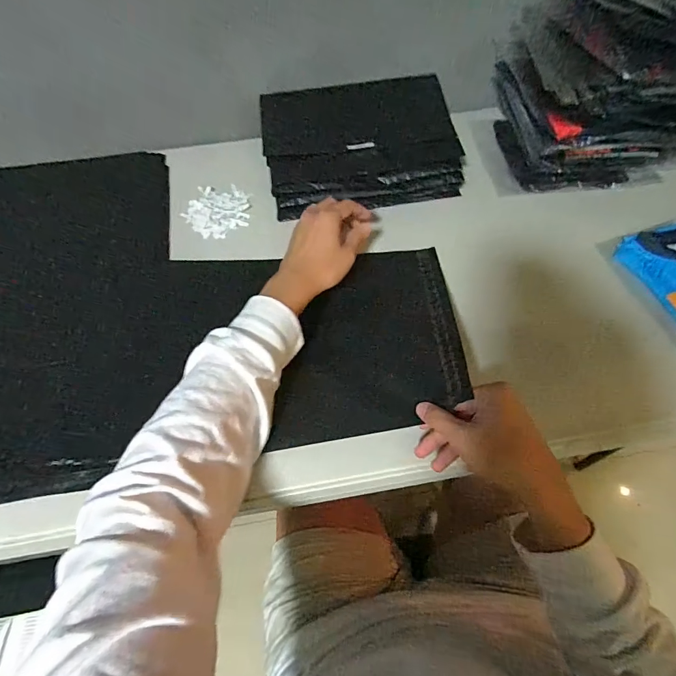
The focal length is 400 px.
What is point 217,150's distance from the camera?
680mm

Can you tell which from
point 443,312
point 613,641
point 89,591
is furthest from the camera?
point 443,312

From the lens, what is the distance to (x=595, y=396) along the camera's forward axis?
1.660 feet

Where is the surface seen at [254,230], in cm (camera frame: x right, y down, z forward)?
(-12.0, -15.6, 61.2)

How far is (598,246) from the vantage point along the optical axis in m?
0.536

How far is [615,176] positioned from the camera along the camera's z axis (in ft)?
1.959

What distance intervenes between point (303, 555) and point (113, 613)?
33.2cm

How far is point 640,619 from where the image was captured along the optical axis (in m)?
0.266

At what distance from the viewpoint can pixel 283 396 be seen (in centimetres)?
42.7

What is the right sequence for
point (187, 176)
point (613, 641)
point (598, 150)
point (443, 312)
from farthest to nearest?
1. point (187, 176)
2. point (598, 150)
3. point (443, 312)
4. point (613, 641)

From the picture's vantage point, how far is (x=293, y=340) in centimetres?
43.2

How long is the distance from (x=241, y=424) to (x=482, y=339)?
1.292ft

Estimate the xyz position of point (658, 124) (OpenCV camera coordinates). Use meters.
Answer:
(0.439, -0.290, 0.537)

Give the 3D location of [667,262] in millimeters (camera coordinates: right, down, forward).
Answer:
(429, -97, 498)

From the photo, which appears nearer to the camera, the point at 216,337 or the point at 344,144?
the point at 216,337

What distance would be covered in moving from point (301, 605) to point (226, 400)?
1.040ft

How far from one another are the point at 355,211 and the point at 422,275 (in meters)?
0.117

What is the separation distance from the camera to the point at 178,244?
1.977 feet

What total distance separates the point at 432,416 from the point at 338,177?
1.259ft

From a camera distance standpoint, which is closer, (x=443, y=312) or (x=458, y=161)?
(x=443, y=312)

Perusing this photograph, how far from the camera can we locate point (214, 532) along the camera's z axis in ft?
1.119

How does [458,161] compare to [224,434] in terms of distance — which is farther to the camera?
[458,161]

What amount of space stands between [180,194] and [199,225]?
7.7cm
